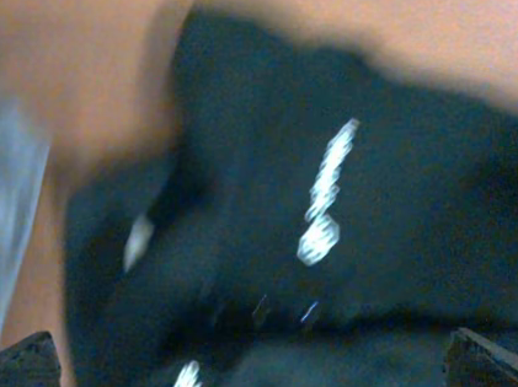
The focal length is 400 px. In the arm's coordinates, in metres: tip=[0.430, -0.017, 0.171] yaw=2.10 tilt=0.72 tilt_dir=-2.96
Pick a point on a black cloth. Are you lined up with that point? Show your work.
Black cloth: pixel (487, 209)
Spot straight below the gripper: (176, 317)
Error right in the image ~ 0.269 m
Error up in the image ~ 0.089 m
Image right, in the arm's axes = (cos(yaw), sin(yaw)) = (cos(2.10), sin(2.10)) = (-0.505, 0.863)
Image up, in the arm's axes = (-sin(yaw), cos(yaw)) = (-0.863, -0.505)
Move = error right * image right + error up * image up = 0.269 * (-0.505, 0.863) + 0.089 * (-0.863, -0.505) = (-0.213, 0.187) m
New position = tip + move = (0.430, -0.017) + (-0.213, 0.187) = (0.217, 0.170) m
Length of the move = sqrt((-0.213)**2 + 0.187**2) = 0.283 m
Lined up (within 0.02 m)? 0.283 >= 0.02, so no
